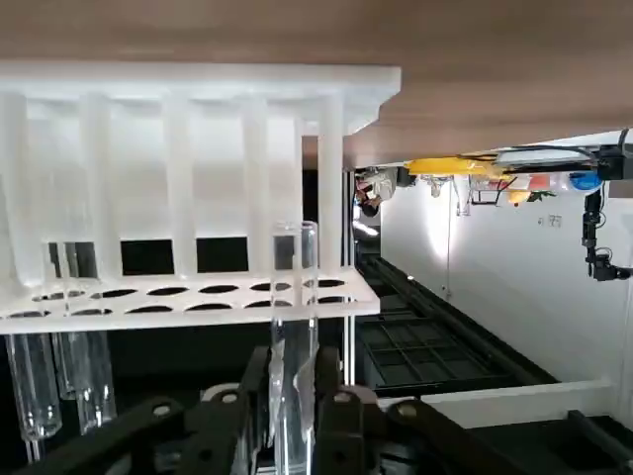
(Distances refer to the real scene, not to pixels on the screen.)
point (x=325, y=297) to point (x=603, y=41) straight line = 14 centimeters
point (x=35, y=245) / point (x=434, y=166) distance = 74 centimeters
point (x=603, y=74) range from camera = 14 centimeters
distance camera to point (x=200, y=290) = 20 centimeters
camera range to point (x=366, y=400) = 11 centimeters
measured depth of point (x=434, y=166) = 78 centimeters
distance from point (x=366, y=400) to point (x=603, y=74) = 15 centimeters
